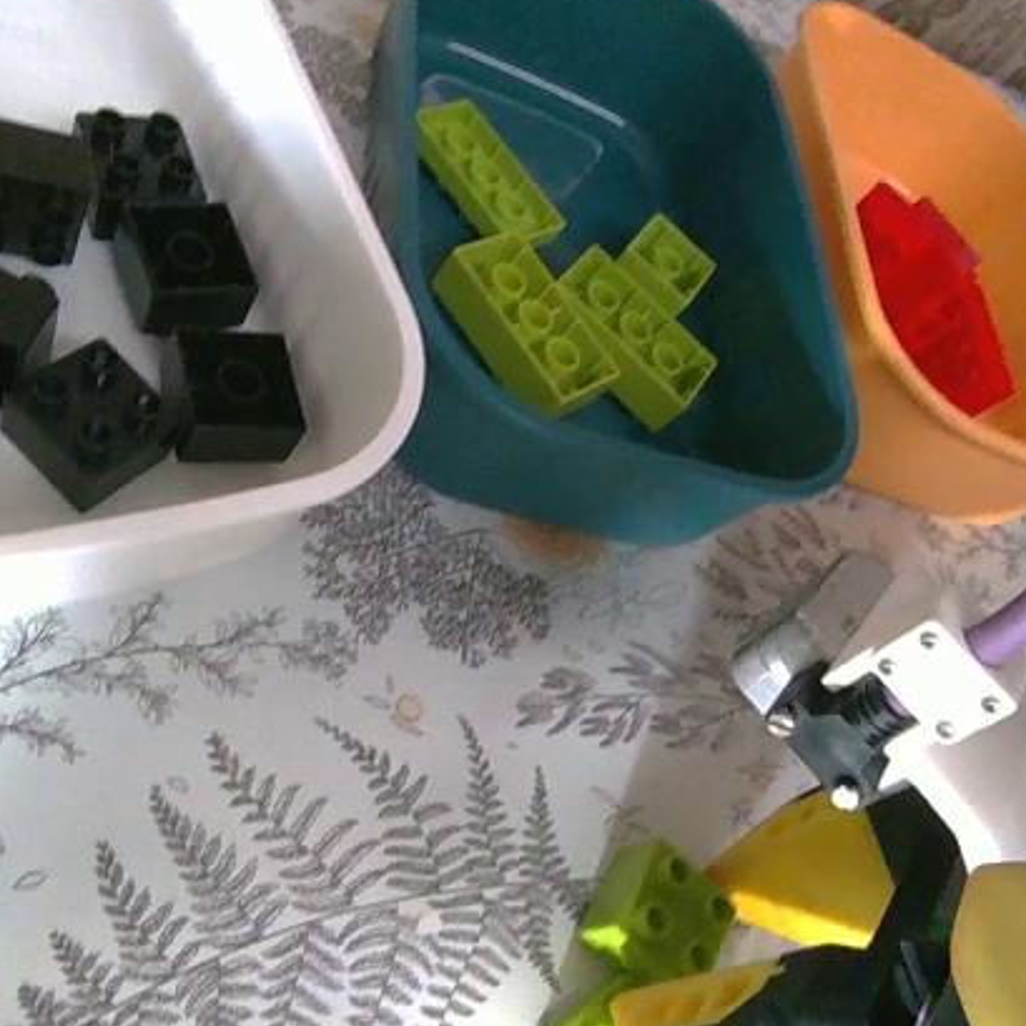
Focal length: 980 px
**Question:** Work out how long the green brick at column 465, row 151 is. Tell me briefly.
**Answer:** I'd guess 6.8 cm.

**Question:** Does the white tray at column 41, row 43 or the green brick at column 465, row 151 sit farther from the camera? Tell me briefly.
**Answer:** The green brick is further.

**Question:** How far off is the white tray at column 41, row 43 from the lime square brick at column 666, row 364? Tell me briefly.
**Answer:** roughly 23.5 cm

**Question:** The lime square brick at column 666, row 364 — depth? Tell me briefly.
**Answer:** 35.8 cm or so.

